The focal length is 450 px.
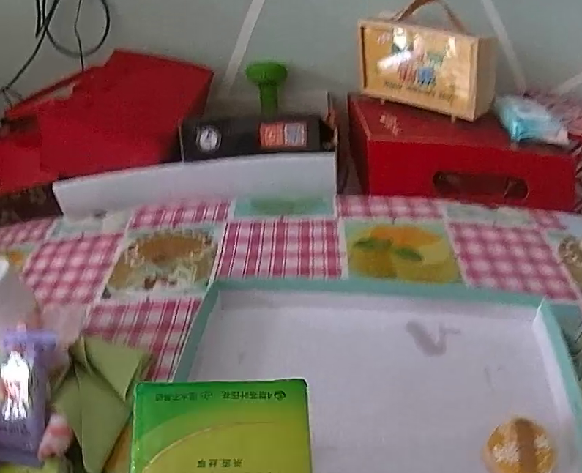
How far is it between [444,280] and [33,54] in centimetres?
84.8

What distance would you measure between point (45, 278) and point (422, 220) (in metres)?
0.43

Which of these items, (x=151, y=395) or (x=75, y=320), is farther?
(x=75, y=320)

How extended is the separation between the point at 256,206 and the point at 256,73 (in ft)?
1.13

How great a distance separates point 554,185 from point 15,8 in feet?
3.25

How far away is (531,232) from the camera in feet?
1.55

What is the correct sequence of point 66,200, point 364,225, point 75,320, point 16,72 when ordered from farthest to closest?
point 16,72
point 66,200
point 364,225
point 75,320

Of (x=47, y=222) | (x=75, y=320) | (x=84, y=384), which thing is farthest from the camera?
(x=47, y=222)

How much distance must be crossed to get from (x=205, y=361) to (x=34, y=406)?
0.13 m

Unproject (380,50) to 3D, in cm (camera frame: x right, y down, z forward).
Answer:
(14.9, -30.7, 67.7)

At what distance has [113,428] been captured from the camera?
0.28 m

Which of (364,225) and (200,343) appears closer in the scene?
(200,343)

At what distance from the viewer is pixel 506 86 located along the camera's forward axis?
2.515 feet

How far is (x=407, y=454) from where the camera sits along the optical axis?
10.20 inches

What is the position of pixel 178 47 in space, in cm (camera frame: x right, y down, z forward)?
(-18.8, -36.5, 78.0)

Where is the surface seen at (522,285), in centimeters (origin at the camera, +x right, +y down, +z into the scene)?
(22.6, 3.2, 39.8)

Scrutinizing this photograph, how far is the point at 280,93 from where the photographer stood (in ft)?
2.69

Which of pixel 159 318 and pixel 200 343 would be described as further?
pixel 159 318

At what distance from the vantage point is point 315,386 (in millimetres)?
310

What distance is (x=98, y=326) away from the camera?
385 millimetres

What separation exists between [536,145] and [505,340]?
39.8 centimetres

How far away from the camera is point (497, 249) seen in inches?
17.55

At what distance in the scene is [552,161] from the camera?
58.1 cm
